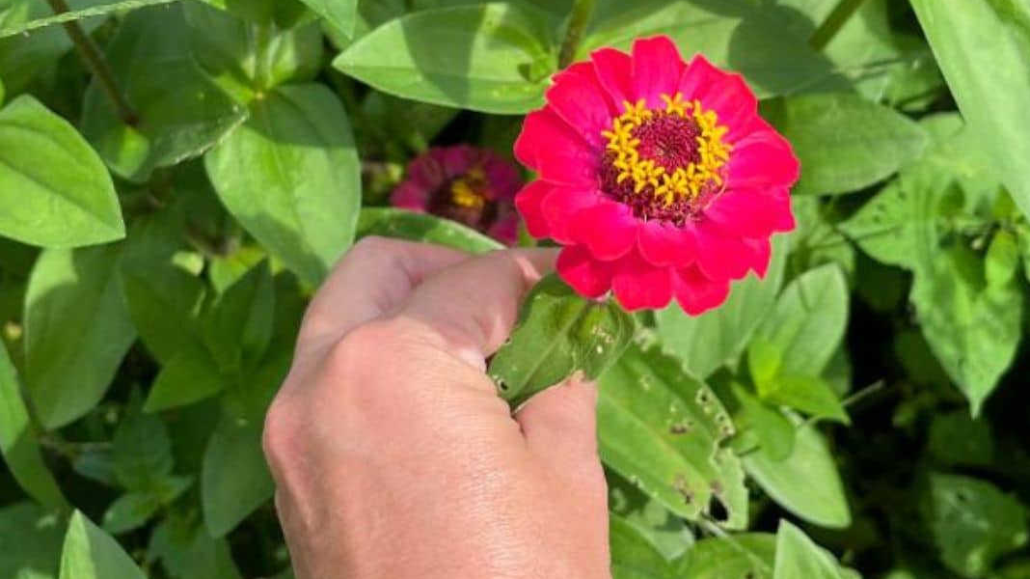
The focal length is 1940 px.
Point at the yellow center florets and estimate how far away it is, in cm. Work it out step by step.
Pixel: (664, 156)
Edge pixels: (602, 184), (725, 130)
Size in the image = sqrt((725 - 602)^2 + (184 - 130)^2) = 134 px
Real size: about 2.7 cm
Depth = focal length * real size / size in the image = 1940 * 2.7 / 134 = 39.1 cm
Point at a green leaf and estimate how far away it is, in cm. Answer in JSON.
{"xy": [993, 54], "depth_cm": 46.0}
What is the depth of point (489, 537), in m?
0.39
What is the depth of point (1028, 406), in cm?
62.5
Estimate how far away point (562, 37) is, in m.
0.50
